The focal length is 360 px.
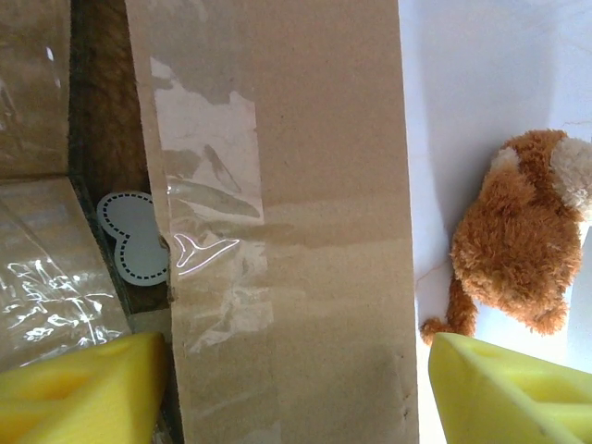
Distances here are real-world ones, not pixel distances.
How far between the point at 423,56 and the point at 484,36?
0.09m

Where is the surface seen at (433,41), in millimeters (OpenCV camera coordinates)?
(128, -166, 330)

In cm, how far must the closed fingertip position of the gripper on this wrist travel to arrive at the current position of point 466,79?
35.4

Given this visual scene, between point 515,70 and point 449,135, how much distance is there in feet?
0.41

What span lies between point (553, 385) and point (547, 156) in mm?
303

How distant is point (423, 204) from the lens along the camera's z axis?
33.5 centimetres

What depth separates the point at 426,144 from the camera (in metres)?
0.33

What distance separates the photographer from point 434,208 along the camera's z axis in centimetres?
34.1

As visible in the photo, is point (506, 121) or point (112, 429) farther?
point (506, 121)

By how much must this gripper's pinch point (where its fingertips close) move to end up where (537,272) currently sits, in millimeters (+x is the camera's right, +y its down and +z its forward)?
(186, 5, 183)

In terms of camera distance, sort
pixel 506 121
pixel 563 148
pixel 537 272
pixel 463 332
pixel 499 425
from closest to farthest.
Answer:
1. pixel 499 425
2. pixel 537 272
3. pixel 563 148
4. pixel 463 332
5. pixel 506 121

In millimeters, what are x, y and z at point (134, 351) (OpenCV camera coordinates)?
(-35, 29, 79)

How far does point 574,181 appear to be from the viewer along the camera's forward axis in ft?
0.96

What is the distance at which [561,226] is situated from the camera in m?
0.29

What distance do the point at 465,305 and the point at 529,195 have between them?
0.384ft

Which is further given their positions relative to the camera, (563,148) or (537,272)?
(563,148)

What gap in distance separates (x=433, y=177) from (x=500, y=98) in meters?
0.13

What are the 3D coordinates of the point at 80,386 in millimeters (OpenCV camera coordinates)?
(-42, 32, 71)

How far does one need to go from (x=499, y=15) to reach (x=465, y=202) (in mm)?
197

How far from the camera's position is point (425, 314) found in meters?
0.34

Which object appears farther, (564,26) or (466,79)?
(564,26)

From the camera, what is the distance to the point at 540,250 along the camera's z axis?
11.17 inches

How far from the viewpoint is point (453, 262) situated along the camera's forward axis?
1.085 ft

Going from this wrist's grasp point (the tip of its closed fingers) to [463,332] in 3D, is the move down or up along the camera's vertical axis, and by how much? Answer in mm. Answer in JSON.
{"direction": "down", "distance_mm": 72}

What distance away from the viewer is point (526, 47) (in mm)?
393

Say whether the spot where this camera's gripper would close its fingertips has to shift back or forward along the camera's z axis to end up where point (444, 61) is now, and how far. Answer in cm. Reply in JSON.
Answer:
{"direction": "forward", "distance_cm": 24.4}

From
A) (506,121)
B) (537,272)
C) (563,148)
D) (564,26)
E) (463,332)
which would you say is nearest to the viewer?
(537,272)
